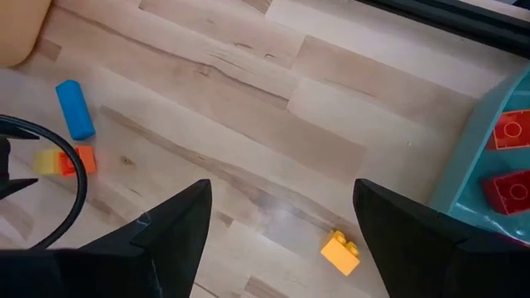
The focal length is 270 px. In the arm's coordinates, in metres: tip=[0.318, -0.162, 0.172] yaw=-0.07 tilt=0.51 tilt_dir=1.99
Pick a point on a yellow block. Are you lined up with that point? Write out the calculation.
Yellow block: at (339, 252)
Where the gripper would land: (317, 179)
Gap right in the picture ≈ 0.022 m
Gap up in the picture ≈ -0.065 m
Picture right, in the arm's axes = (cos(yaw), sin(yaw)) = (cos(-0.07), sin(-0.07)) = (0.998, -0.070)
Picture up, in the arm's axes = (-sin(yaw), cos(yaw)) = (0.070, 0.998)
Move = gap right · picture right + gap up · picture up = 0.022 · (0.998, -0.070) + (-0.065) · (0.070, 0.998) = (0.017, -0.066) m
Target = tip + move = (0.318, -0.162) + (0.017, -0.066) = (0.335, -0.228) m
Length of the move = √(0.017² + (-0.066)²) = 0.068 m
Lined up (within 0.02 m)? 0.068 ≥ 0.02, so no
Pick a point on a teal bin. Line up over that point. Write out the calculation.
Teal bin: at (453, 199)
Where the gripper would land: (317, 179)
Gap right in the picture ≈ 0.102 m
Gap up in the picture ≈ -0.011 m
Picture right, in the arm's axes = (cos(yaw), sin(yaw)) = (cos(-0.07), sin(-0.07)) = (0.998, -0.070)
Picture up, in the arm's axes = (-sin(yaw), cos(yaw)) = (0.070, 0.998)
Move = gap right · picture right + gap up · picture up = 0.102 · (0.998, -0.070) + (-0.011) · (0.070, 0.998) = (0.101, -0.018) m
Target = tip + move = (0.318, -0.162) + (0.101, -0.018) = (0.419, -0.180) m
Length of the move = √(0.101² + (-0.018)²) = 0.103 m
Lined up already (within 0.02 m)? 0.103 ≥ 0.02, so no
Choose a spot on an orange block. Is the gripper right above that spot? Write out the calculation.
Orange block: at (84, 150)
Where the gripper would land: (317, 179)
Gap right in the picture ≈ -0.280 m
Gap up in the picture ≈ 0.032 m
Picture right, in the arm's axes = (cos(yaw), sin(yaw)) = (cos(-0.07), sin(-0.07)) = (0.998, -0.070)
Picture up, in the arm's axes = (-sin(yaw), cos(yaw)) = (0.070, 0.998)
Move = gap right · picture right + gap up · picture up = -0.280 · (0.998, -0.070) + 0.032 · (0.070, 0.998) = (-0.277, 0.052) m
Target = tip + move = (0.318, -0.162) + (-0.277, 0.052) = (0.041, -0.110) m
Length of the move = √((-0.277)² + 0.052²) = 0.282 m
Lined up (within 0.02 m)? 0.282 ≥ 0.02, so no
